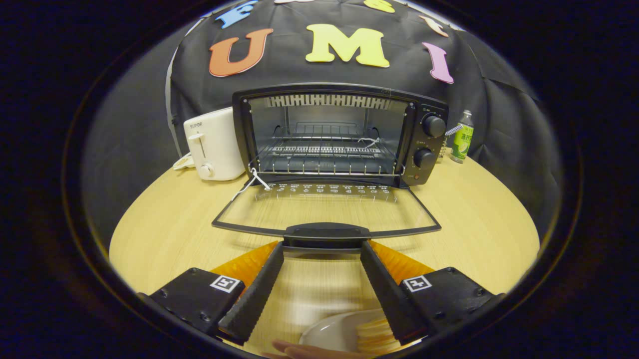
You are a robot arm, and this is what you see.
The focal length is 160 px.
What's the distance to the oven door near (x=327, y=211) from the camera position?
23.9cm.
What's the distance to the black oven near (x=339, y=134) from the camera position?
42.6cm.
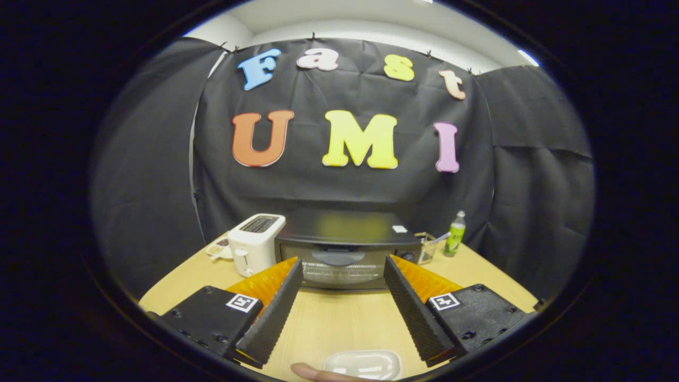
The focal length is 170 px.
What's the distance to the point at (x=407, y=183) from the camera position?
76.9cm.
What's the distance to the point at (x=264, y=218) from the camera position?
51.9cm.
